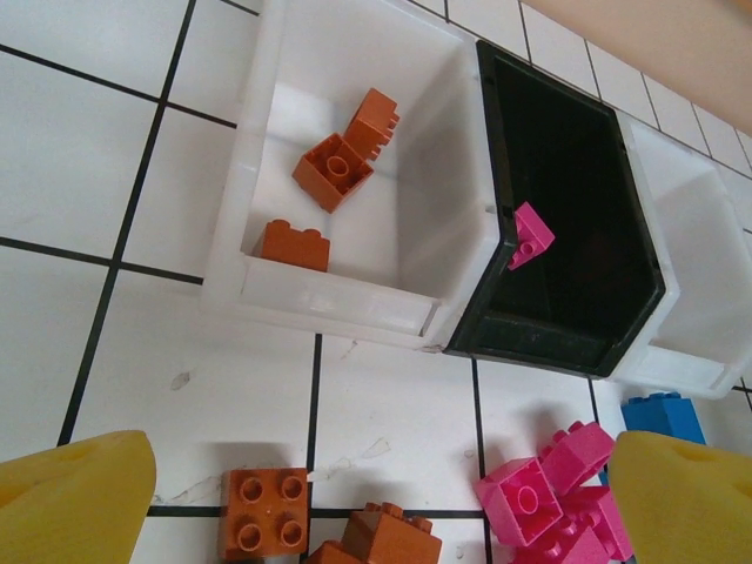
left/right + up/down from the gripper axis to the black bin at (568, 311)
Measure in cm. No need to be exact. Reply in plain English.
It's 13 centimeters to the right and 8 centimeters down.
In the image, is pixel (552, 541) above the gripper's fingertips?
No.
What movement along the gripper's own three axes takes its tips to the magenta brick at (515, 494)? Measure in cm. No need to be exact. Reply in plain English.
7 centimeters to the right, 13 centimeters down and 9 centimeters forward.
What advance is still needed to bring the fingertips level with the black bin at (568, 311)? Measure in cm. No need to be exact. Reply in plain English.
20 centimeters forward.
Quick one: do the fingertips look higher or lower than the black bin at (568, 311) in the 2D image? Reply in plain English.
The fingertips are lower in the 2D image.
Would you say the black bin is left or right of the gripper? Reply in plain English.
Hmm, right.
